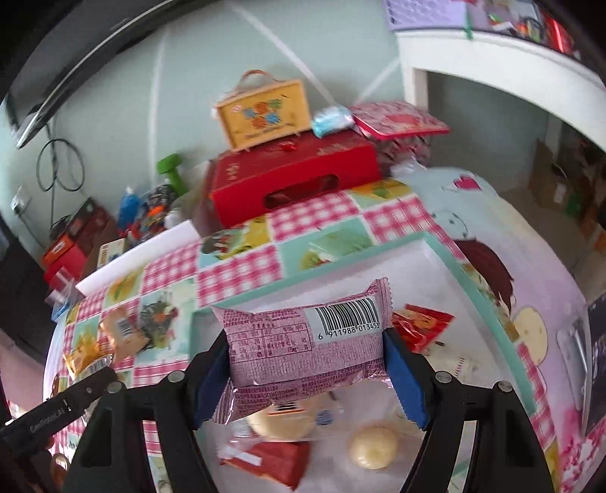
front-most of the point at column 337, row 169, the point at column 309, row 353 ... the point at column 309, row 353
the point at column 160, row 137 distance to camera ... 471 millimeters
the point at column 395, row 236 vs the point at column 280, row 145 nearer ... the point at column 395, row 236
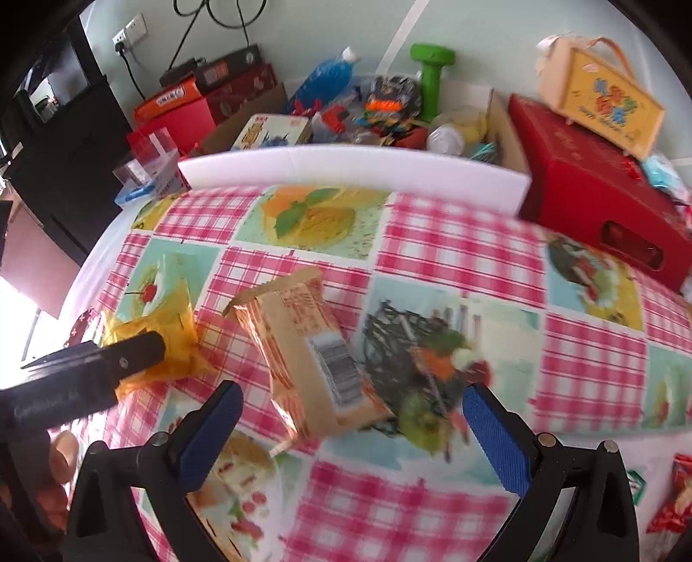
front-most of the point at column 364, row 521, the point at column 371, row 196 ... the point at column 364, row 521
the point at column 190, row 434 distance to camera ... 67 millimeters
the point at column 458, row 129 vs the point at column 454, row 164 nearer ... the point at column 454, row 164
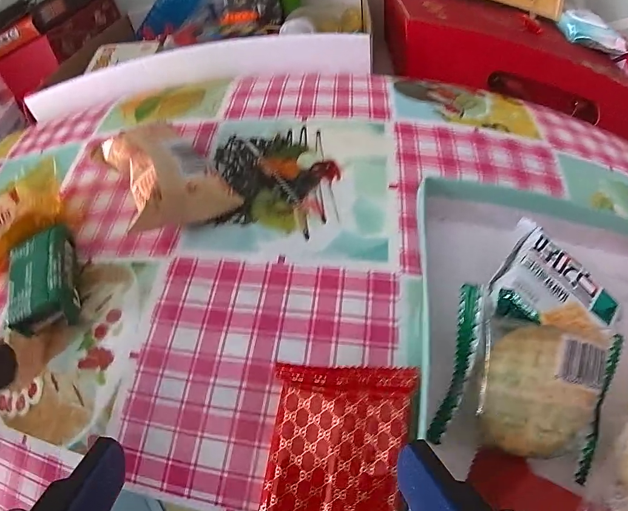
front-most of the point at column 128, row 238, the point at column 534, row 335 ... the point at column 534, row 335
the point at column 425, row 163 distance to camera ... 230 millimeters
the point at column 408, row 127 vs the point at column 511, row 420 nearer ... the point at column 511, row 420
